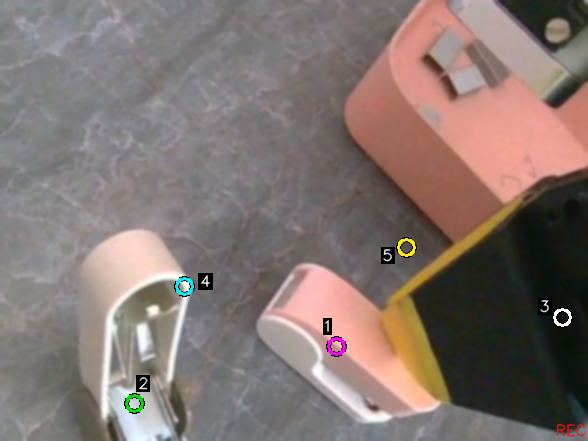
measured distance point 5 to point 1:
84 millimeters
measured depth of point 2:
179 millimeters
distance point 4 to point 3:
94 millimeters
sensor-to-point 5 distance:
275 millimeters
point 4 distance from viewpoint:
150 millimeters
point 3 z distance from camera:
158 millimeters
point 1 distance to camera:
204 millimeters
